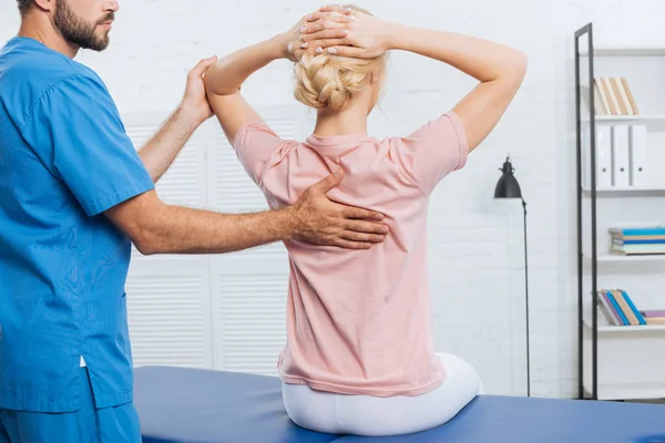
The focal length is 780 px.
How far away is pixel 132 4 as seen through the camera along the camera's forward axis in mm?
4105

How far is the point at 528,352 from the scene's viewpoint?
3834mm

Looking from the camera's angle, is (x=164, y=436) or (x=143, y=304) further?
(x=143, y=304)

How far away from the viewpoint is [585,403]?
68.7 inches

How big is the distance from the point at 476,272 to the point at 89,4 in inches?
116

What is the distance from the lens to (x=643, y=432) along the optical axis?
5.17ft

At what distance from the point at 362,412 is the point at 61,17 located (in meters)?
0.93

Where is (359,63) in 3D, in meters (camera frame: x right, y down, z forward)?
(0.05, -0.31, 1.52)

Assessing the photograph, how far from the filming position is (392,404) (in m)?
1.53

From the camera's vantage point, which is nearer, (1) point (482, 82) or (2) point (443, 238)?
(1) point (482, 82)

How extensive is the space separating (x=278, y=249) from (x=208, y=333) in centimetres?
57

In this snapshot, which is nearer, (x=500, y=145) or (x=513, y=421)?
(x=513, y=421)

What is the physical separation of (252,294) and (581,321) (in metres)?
1.67

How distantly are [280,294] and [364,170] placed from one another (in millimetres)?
2520

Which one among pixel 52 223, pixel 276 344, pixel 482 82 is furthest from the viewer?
pixel 276 344

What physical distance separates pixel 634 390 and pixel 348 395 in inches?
114

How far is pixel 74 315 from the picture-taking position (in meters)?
1.28

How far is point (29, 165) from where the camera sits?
50.4 inches

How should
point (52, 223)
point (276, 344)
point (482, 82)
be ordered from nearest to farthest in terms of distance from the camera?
1. point (52, 223)
2. point (482, 82)
3. point (276, 344)

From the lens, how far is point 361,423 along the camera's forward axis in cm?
154

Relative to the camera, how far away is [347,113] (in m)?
1.55

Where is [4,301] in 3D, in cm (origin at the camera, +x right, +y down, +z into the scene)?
(-54, 13, 129)

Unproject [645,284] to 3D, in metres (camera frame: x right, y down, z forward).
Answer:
(1.62, 0.32, 4.05)
